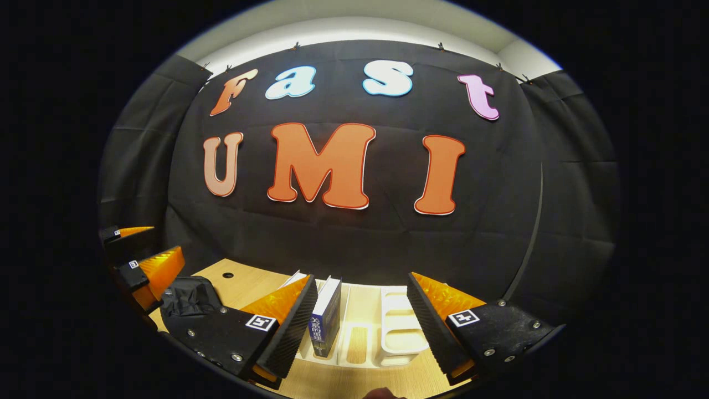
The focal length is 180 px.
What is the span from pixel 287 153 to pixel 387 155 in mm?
355

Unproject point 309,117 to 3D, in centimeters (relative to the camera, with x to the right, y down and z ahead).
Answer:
(-17.1, -36.0, 55.8)

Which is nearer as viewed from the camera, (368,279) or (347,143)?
(347,143)

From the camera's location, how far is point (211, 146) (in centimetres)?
58.3

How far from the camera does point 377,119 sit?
546 mm

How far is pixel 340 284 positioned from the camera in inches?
15.05

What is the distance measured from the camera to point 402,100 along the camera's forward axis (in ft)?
1.722

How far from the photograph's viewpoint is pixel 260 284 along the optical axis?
0.601m

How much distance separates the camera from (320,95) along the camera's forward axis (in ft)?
1.769

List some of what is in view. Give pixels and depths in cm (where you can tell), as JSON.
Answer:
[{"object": "table", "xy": [243, 284], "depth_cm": 56.9}, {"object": "blue book", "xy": [325, 317], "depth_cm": 26.5}, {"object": "white bookshelf", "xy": [400, 338]}, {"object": "square black-and-white coded marker", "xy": [261, 322], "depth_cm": 6.3}]

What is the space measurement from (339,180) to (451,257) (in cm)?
56.7

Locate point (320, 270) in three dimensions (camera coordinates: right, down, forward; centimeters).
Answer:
(-14.8, 31.1, 68.8)

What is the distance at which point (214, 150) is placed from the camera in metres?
0.587

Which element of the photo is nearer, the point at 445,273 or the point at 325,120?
the point at 325,120

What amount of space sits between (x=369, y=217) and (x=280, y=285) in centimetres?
49.8

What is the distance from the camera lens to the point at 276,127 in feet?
1.856

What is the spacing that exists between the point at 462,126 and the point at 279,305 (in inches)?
29.63
